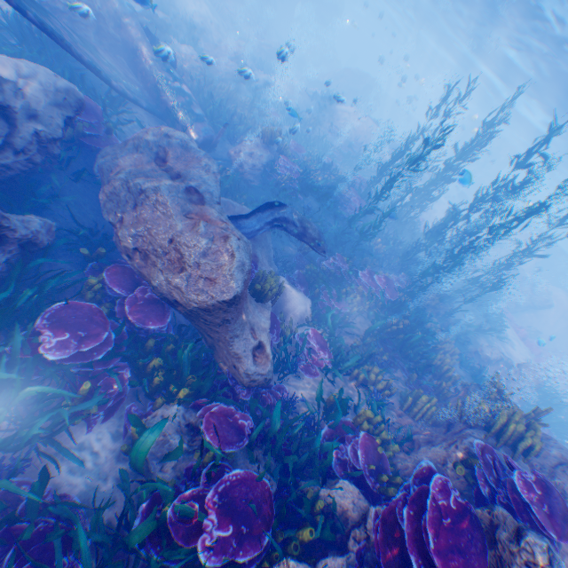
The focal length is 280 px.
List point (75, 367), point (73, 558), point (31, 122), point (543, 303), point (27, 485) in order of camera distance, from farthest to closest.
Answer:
1. point (543, 303)
2. point (31, 122)
3. point (75, 367)
4. point (27, 485)
5. point (73, 558)

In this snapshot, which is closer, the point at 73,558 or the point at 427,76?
the point at 73,558

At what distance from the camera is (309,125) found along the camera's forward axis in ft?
71.1

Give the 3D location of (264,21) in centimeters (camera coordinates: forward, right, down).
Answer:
(2938, -197, -2713)

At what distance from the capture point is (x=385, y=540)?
3303 millimetres

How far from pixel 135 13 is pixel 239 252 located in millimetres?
12202

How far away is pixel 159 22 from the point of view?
45.3 ft

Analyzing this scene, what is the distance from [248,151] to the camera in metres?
11.8

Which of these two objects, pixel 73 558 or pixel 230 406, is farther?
pixel 230 406

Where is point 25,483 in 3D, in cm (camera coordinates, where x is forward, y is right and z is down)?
(346, -315, 243)

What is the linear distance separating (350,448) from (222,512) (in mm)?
2685

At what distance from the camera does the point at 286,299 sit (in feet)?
29.2

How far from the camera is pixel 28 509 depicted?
10.5 feet

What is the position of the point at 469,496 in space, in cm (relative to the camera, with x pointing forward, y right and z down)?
(466, 303, 348)

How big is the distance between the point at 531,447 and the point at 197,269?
7.34 m

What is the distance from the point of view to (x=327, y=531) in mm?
4098

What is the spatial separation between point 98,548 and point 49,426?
1.63 meters

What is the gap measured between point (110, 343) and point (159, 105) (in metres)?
9.97

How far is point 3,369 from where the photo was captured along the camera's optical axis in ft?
12.1

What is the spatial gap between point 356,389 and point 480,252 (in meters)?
7.02

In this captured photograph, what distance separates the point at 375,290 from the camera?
10.3 m

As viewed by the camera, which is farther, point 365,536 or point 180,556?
point 365,536

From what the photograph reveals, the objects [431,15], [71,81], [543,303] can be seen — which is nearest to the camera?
[71,81]
